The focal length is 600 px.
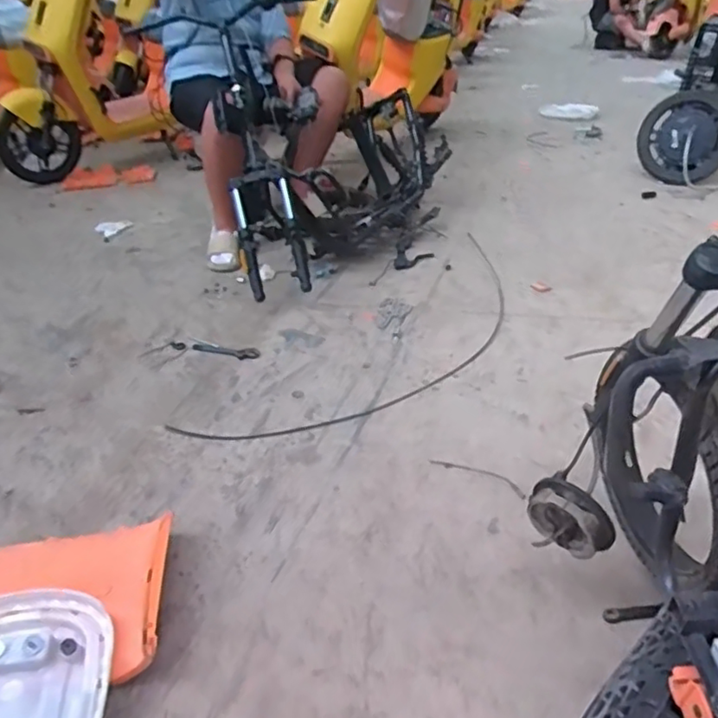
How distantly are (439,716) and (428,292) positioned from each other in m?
1.222

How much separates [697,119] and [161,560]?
8.440 feet

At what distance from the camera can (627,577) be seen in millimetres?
930

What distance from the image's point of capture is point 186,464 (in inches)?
46.92

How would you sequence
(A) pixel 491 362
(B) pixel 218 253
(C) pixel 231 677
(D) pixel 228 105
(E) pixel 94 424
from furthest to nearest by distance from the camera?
1. (B) pixel 218 253
2. (D) pixel 228 105
3. (A) pixel 491 362
4. (E) pixel 94 424
5. (C) pixel 231 677

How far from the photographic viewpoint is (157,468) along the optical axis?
3.872ft

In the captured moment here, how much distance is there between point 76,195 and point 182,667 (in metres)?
1.854

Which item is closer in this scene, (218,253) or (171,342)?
(171,342)

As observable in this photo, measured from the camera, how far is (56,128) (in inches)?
94.97

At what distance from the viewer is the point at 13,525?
3.602 feet

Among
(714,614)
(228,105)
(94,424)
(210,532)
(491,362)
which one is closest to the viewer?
(714,614)

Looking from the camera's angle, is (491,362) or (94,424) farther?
(491,362)

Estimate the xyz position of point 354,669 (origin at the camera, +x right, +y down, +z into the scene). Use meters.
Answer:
(-0.007, 0.440, 0.845)

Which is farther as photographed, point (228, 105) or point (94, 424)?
point (228, 105)

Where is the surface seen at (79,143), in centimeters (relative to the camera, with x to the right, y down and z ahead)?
(-116.2, -89.6, 258.9)

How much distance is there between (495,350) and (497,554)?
2.051 ft

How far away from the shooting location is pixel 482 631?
88.6cm

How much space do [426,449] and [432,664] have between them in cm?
44.6

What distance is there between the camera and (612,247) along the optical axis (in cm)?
191.1

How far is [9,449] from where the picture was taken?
46.52 inches

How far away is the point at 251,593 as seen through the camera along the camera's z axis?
0.942 meters

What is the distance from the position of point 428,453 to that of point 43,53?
7.156 ft

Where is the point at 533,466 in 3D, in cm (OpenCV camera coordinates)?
(34.3, 21.2, 117.0)
